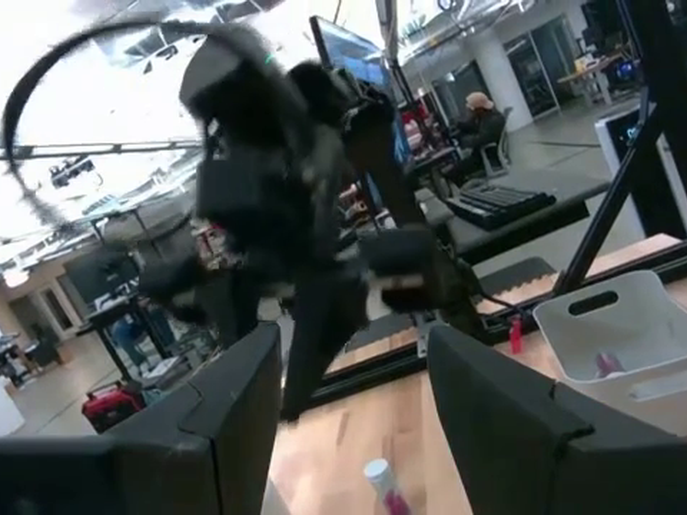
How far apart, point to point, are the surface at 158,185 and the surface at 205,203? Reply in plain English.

distance from the surface at 158,185 to the surface at 205,203 is roughly 5114 mm

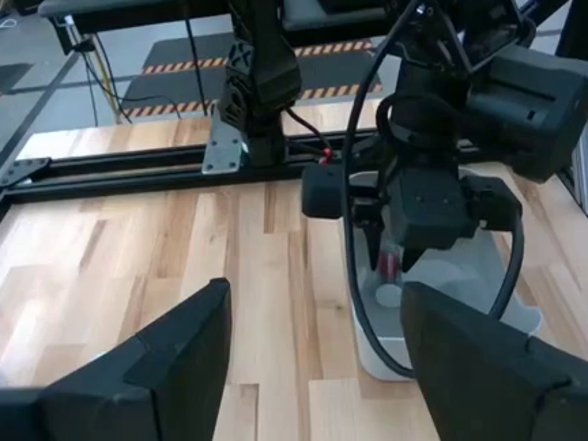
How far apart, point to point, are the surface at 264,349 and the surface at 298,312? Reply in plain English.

distance from the surface at 264,349 to the surface at 298,312 is roughly 51 mm

